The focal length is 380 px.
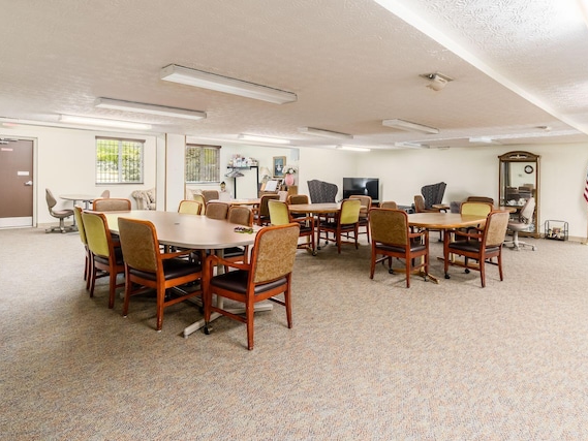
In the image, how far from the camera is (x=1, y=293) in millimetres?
3842

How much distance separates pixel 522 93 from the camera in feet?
11.9

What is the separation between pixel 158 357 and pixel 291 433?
3.77 ft

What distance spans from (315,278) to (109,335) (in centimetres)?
245

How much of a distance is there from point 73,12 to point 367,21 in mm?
1540

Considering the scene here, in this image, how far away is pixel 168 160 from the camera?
291 inches

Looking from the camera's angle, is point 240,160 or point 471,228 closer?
point 471,228

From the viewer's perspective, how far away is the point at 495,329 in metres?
3.11

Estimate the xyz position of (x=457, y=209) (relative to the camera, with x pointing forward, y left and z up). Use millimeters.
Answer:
(8536, -3652, 254)

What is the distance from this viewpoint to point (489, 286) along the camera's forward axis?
4.37 m

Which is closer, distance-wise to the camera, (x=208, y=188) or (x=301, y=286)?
(x=301, y=286)

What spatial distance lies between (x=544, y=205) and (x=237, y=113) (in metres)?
7.32

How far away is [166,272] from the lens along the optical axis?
3.03m

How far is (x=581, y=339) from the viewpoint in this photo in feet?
9.63

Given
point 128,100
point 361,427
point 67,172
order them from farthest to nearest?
point 67,172 → point 128,100 → point 361,427

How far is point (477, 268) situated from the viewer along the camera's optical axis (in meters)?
4.53

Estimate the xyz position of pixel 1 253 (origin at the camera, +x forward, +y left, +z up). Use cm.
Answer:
(576, 442, -50)

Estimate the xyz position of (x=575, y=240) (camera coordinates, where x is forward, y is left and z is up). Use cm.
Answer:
(805, -592, -41)

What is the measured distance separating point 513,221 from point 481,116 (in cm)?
318

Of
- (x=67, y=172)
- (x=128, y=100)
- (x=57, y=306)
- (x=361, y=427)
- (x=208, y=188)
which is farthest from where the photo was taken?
(x=208, y=188)

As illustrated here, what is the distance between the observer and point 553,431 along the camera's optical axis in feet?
6.14

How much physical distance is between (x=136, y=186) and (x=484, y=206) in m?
8.26

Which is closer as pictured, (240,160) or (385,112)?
(385,112)
